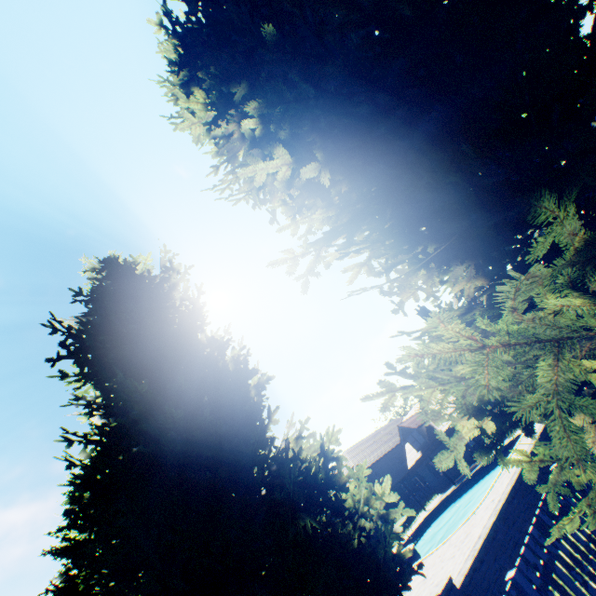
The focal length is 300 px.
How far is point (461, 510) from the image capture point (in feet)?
80.6

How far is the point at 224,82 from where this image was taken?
156 inches

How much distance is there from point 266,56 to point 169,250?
7.01 metres

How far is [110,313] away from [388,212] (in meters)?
6.07

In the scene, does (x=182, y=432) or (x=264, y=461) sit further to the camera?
(x=182, y=432)

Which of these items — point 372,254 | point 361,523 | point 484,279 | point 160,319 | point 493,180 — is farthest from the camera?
point 160,319

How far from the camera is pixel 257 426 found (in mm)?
5770

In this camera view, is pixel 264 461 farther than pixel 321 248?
Yes

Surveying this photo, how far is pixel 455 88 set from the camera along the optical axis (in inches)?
109

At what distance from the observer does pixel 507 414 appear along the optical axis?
1.69 meters

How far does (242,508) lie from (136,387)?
269 cm

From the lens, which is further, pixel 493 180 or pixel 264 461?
pixel 264 461

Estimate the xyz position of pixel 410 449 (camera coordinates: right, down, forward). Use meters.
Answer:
(12.93, 17.44, 34.34)

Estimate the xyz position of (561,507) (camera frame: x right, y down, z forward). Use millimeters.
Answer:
(3512, 2791, 3979)

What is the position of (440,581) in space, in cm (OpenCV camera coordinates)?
(264, 528, 555)

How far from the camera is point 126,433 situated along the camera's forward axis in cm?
513

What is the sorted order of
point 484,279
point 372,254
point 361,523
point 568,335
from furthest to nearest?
point 361,523 → point 372,254 → point 484,279 → point 568,335

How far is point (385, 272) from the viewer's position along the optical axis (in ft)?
12.9

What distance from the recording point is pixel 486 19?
2.26m

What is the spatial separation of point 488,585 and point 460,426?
6.46 metres

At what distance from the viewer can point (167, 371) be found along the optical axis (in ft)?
18.1

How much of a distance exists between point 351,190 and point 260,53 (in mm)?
2300

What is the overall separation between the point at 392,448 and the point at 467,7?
4968 cm
